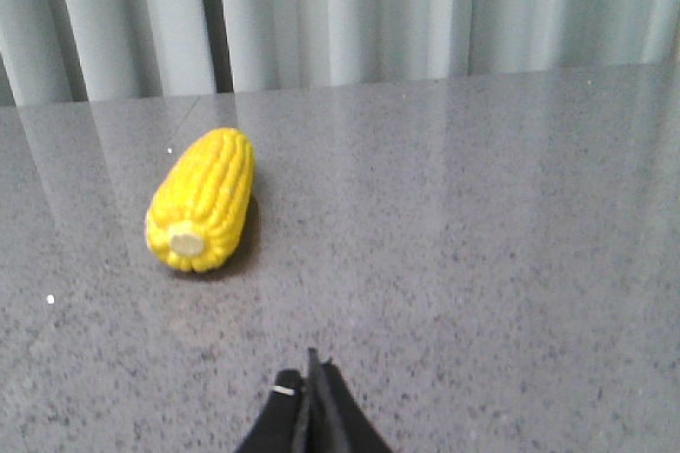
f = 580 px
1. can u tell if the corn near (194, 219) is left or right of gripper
Left
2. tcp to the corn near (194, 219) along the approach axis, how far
~18.1 cm
